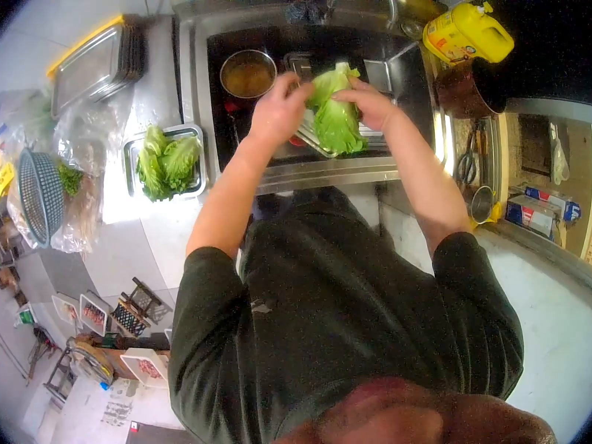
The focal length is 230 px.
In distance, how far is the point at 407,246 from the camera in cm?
118.3

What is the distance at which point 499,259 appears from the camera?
1.738 feet

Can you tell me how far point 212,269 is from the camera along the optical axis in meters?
0.28

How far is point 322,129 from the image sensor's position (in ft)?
1.25

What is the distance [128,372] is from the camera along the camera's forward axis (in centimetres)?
116.3

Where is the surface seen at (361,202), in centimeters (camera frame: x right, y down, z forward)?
(43.1, -13.4, 147.1)

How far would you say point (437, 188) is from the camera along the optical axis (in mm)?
320

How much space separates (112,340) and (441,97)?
102.93 inches

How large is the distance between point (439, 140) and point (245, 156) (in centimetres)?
61.0

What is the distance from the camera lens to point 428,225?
0.33m

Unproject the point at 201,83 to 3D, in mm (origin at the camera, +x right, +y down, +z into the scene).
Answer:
(-236, -354, 464)

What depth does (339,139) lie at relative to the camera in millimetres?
376

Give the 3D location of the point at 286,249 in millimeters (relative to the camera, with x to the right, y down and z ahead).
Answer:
(-16, 46, 386)

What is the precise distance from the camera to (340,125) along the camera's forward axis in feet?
1.20

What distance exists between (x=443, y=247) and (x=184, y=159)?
555mm
